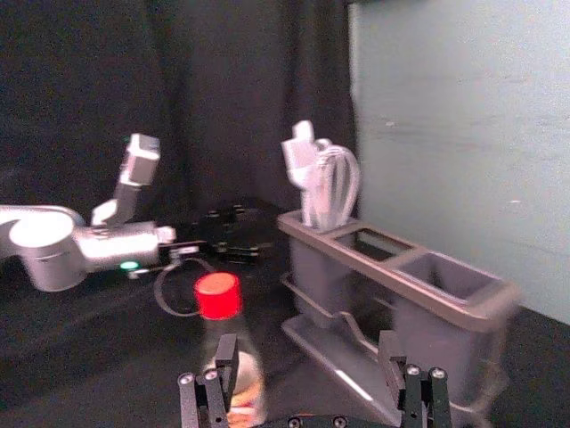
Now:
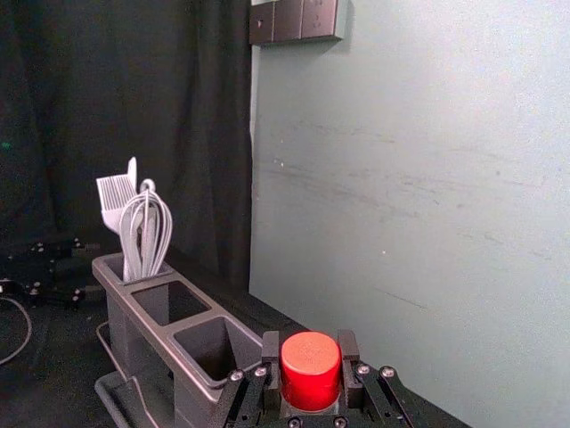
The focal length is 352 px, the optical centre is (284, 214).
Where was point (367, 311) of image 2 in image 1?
[496, 264]
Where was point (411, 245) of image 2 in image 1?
[550, 191]
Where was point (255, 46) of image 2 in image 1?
[353, 5]
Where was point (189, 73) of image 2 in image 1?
[291, 43]
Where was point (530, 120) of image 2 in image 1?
out of view
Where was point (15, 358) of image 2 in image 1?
hidden
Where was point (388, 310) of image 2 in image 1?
[523, 262]
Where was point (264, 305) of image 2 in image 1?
hidden
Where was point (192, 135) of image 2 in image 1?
[298, 104]
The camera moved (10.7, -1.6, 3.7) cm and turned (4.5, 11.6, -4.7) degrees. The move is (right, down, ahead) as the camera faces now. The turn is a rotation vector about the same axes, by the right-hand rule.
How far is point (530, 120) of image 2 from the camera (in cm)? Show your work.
Same point in image 1: out of view, so can't triangulate
Estimated depth ≈ 54.7 cm
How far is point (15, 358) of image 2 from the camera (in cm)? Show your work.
Same point in image 1: hidden, so can't triangulate
Estimated depth ≈ 42.9 cm
